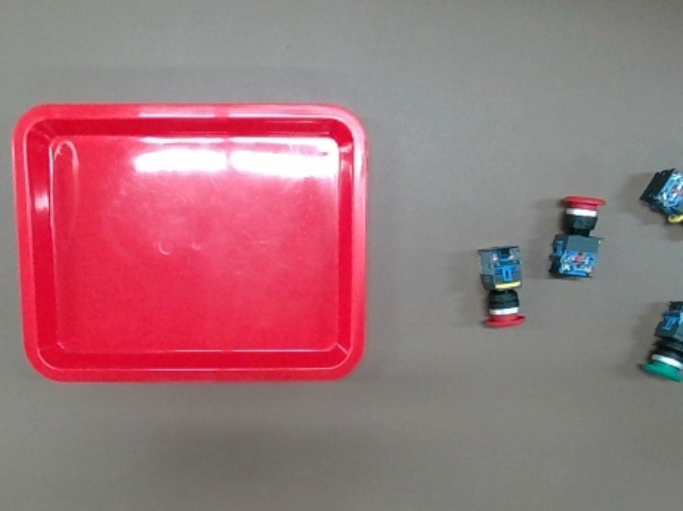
the red tray at pixel column 192, row 250 camera depth (cm): 57.4
the red tray at pixel column 192, row 250 breadth (cm): 33.0
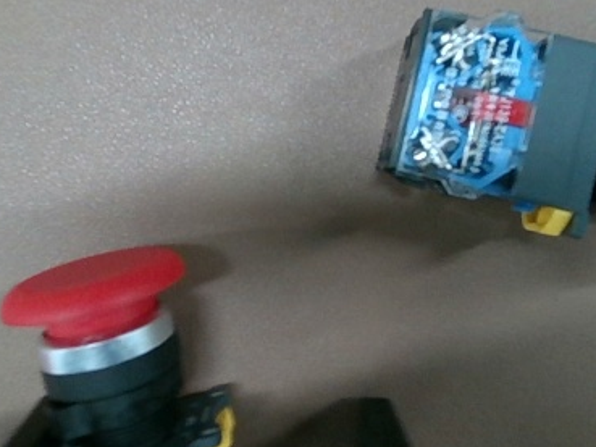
the red-capped button at pixel column 97, row 297 camera depth (cm): 12.7
